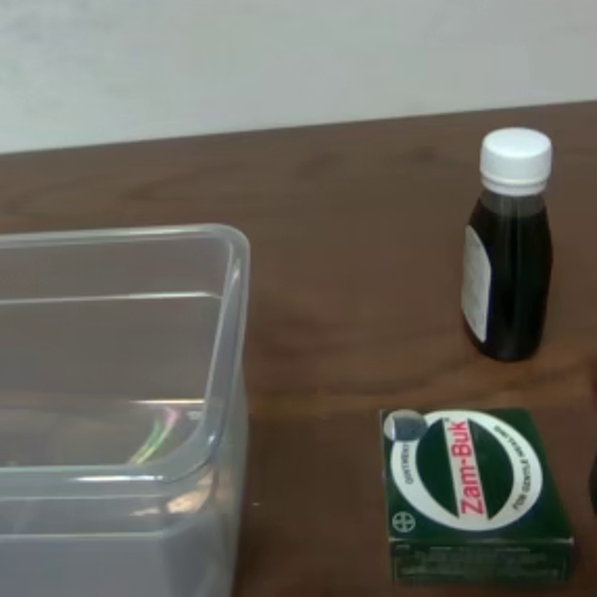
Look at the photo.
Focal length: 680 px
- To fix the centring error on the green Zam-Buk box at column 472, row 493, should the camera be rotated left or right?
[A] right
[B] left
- [A]
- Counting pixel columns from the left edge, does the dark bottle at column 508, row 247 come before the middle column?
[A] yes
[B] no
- [B]
